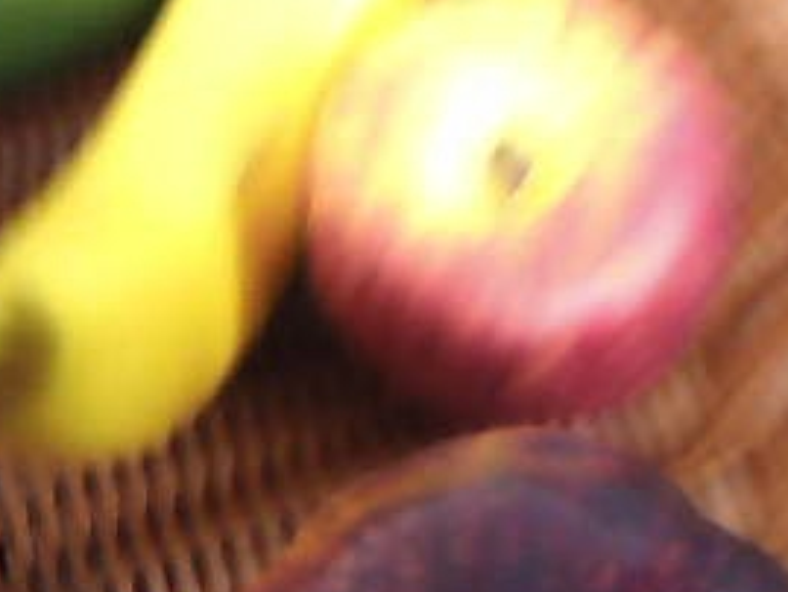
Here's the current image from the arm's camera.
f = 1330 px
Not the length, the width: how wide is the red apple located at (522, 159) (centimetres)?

about 6.7 centimeters

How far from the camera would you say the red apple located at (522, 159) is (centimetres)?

about 19.8 centimeters

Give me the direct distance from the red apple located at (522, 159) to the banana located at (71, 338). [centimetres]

about 6.9 centimeters

